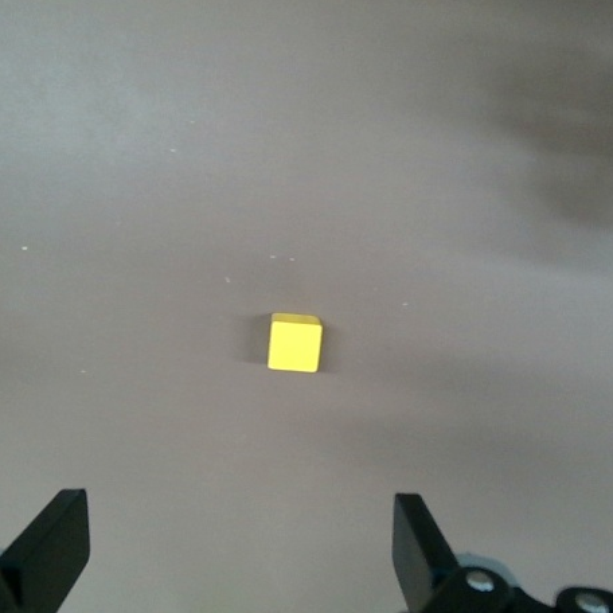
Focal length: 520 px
Q1. How far away along the pointing direction is the little yellow block from the gripper fingertips?
[A] 23.1 inches
[B] 37.3 inches
[C] 8.9 inches
[D] 14.3 inches
A1. D

Q2. Determine the left-right offset of the little yellow block from the fingertips.
[A] right by 1.2 inches
[B] left by 1.2 inches
A2. A

